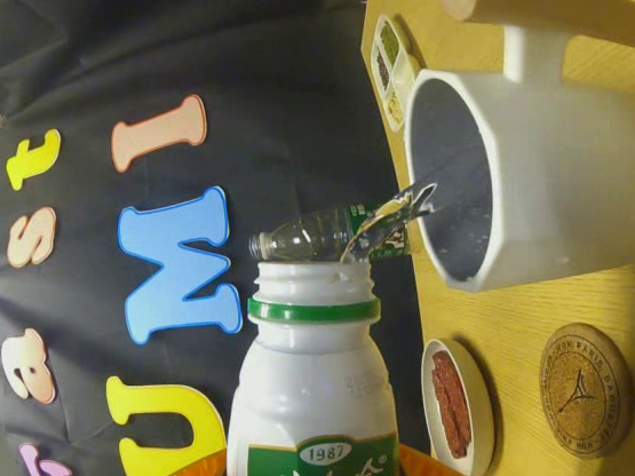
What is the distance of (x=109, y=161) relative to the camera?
2.949ft

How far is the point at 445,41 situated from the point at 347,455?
1.332ft

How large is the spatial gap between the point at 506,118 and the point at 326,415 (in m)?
0.10

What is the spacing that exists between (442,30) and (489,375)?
417 mm

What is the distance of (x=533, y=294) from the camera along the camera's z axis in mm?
254

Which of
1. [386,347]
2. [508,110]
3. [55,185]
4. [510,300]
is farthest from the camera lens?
[55,185]

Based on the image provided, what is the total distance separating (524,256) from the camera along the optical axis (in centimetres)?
9.4

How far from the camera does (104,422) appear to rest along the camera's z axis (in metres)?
0.73

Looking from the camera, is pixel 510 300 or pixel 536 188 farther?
pixel 510 300

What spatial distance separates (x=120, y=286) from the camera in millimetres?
817

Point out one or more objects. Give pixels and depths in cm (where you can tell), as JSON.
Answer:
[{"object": "round cork coaster", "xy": [586, 390], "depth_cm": 16.8}, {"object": "clear plastic bottle", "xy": [314, 233]}, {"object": "white cup", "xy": [584, 187]}, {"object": "white juice bottle", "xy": [314, 409], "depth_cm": 8.8}, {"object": "small packet", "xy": [389, 69]}, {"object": "wooden handle", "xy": [560, 4]}]

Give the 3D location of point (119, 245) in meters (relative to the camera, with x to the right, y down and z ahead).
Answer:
(-0.489, 0.004, 0.842)

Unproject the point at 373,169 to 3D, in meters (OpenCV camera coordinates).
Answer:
(0.123, -0.177, 0.824)

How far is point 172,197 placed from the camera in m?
0.86

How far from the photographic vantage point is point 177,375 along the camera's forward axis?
75.5 centimetres

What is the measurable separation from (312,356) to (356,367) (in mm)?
13

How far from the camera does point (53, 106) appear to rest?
3.173 ft

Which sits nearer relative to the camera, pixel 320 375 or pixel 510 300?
pixel 320 375
